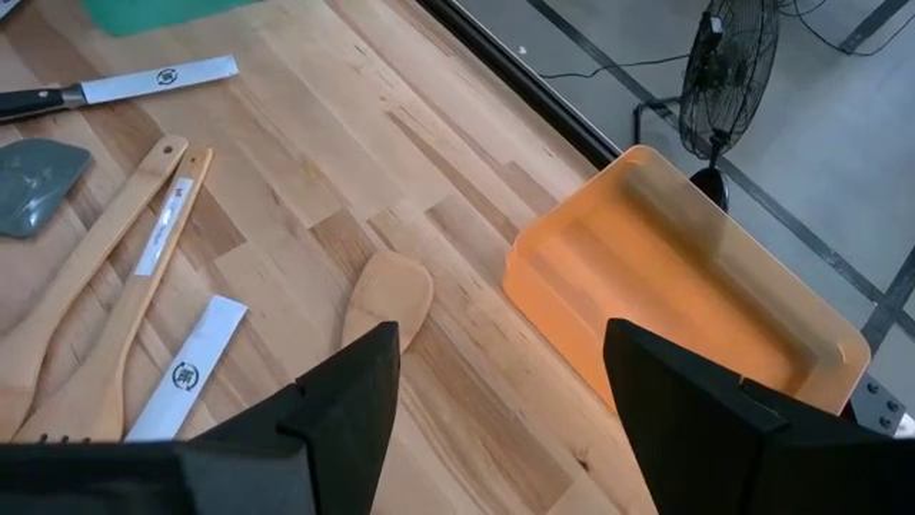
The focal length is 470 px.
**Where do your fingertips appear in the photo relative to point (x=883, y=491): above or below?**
Above

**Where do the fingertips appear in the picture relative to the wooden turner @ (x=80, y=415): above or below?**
Above

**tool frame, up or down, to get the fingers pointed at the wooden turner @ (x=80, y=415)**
down

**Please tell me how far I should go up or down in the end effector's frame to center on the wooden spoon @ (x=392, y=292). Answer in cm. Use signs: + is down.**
11

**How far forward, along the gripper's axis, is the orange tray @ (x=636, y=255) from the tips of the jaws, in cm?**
32

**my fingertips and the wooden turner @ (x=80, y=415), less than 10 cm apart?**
No

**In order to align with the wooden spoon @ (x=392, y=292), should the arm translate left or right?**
left

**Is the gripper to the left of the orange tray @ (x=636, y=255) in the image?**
Yes

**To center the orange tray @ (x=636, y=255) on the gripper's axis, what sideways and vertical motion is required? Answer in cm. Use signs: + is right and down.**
(15, 10)

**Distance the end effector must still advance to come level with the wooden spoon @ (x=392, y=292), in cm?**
25

